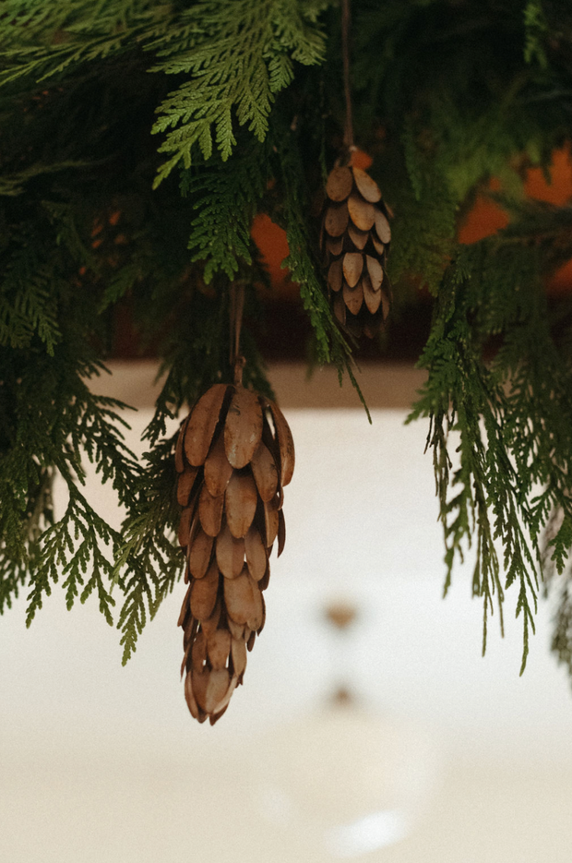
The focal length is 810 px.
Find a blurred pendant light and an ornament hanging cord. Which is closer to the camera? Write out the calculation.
Blurred pendant light: at (343, 768), depth ≈ 140.7 cm
Ornament hanging cord: at (236, 330), depth ≈ 35.2 cm
Depths: 35.2 < 140.7
Closer to the camera: ornament hanging cord
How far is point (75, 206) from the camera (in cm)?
36.8
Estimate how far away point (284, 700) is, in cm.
141.7
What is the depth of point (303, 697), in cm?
141.7
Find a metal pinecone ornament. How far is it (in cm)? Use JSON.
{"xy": [228, 534], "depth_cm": 31.7}
